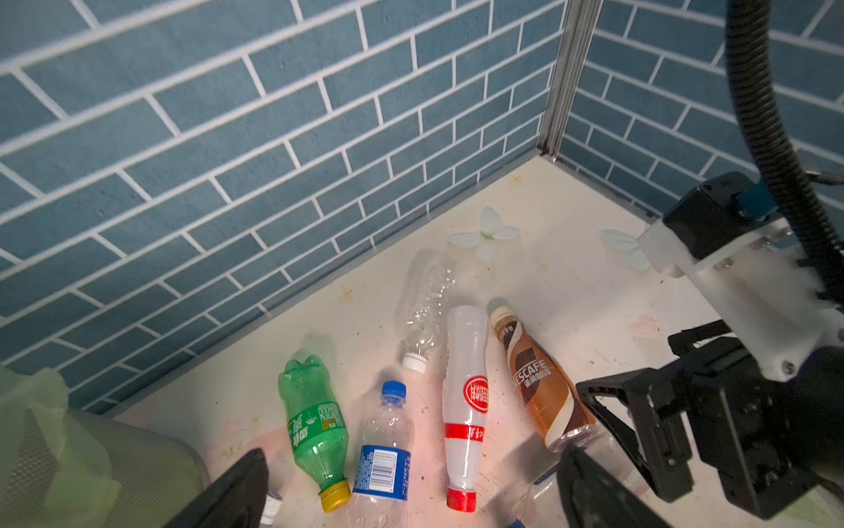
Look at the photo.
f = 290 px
Moving the gripper 10 cm ahead, are its fingertips left short of the green bottle at (314,420)? Answer yes or no.
Yes.
Looking through the camera, how would the white red-capped bottle at (466,412) have to move, left/right, up/down and forward/back, to end up at the green bottle at (314,420)?
Left by 16.8 cm, then down by 1.1 cm, then forward by 0.7 cm.
